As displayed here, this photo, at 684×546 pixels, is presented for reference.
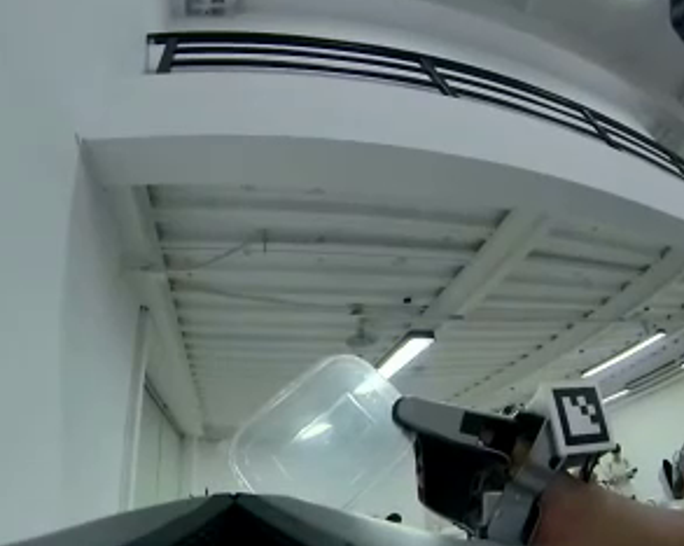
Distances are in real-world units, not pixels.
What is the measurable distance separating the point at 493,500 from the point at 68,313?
3.568ft

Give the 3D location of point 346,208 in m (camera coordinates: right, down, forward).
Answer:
(0.027, -0.311, 1.752)

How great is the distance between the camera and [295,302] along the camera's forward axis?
93.28 inches

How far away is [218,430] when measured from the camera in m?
5.39

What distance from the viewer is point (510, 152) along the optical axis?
4.610 feet

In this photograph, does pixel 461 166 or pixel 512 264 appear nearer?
pixel 461 166

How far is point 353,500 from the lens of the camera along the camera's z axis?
11.48 inches

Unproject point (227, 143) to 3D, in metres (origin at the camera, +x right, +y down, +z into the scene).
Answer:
(-0.336, -0.412, 1.042)

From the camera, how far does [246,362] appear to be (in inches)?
125.13

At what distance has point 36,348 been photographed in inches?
24.44

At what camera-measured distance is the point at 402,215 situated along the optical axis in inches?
72.65

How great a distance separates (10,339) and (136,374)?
1179 mm

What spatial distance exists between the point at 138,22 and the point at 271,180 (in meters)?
1.29

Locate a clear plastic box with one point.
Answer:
(325, 423)

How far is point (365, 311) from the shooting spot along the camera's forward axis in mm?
2618

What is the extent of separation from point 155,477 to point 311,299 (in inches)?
104.49

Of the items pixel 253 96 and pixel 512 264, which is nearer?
pixel 253 96

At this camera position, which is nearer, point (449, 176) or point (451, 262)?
point (449, 176)
